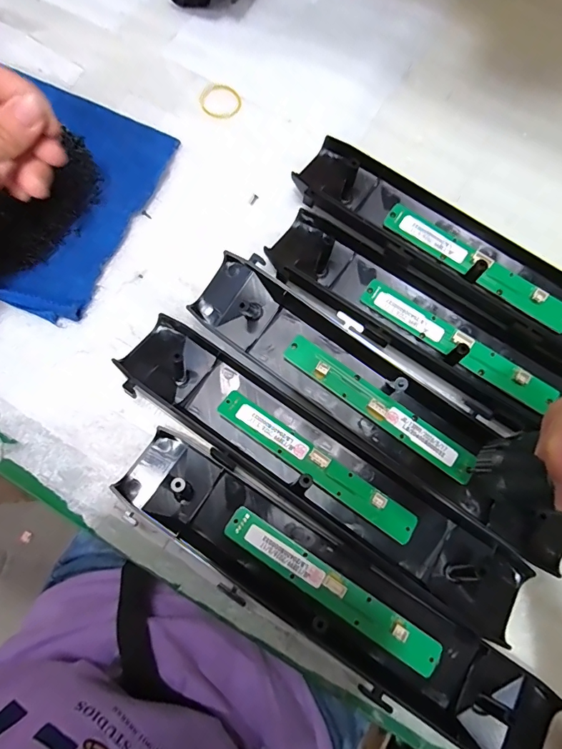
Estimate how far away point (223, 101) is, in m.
0.330
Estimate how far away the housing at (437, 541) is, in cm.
26.3
